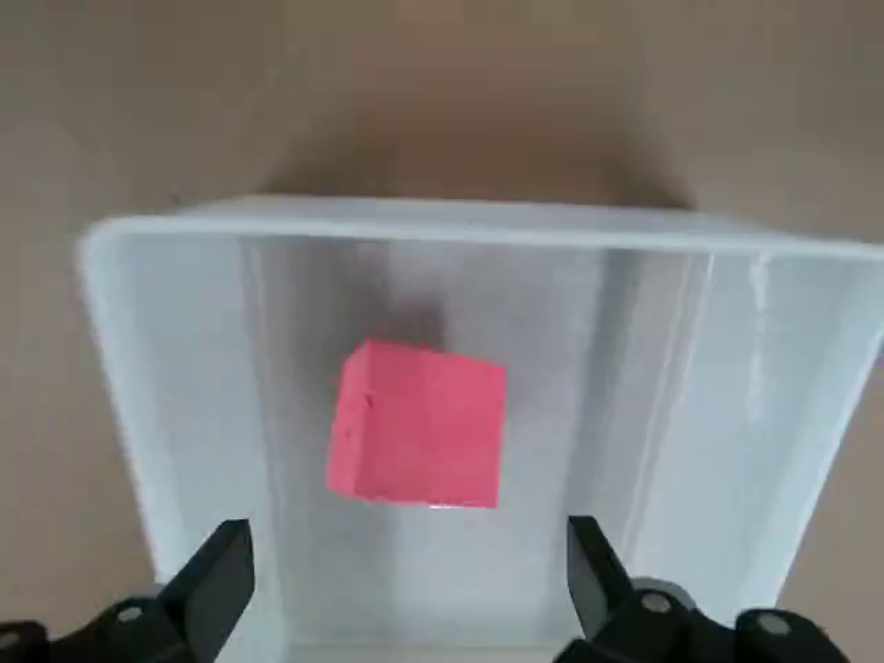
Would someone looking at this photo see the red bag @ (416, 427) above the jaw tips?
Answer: Yes.
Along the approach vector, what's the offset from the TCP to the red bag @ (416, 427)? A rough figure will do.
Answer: Around 7 cm to go.
